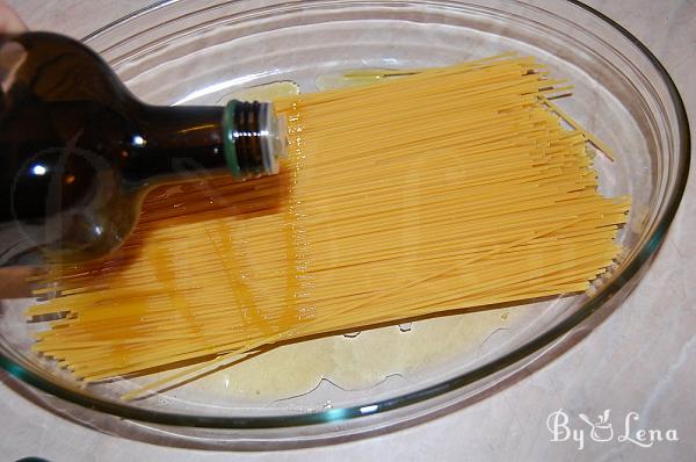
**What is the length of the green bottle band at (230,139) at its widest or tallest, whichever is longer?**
2.9 centimetres

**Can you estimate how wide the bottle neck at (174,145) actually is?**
3.1 centimetres

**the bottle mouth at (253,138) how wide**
2.9 centimetres

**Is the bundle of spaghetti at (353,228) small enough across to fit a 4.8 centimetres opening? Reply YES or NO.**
NO

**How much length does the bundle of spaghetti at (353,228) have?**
25.9 centimetres

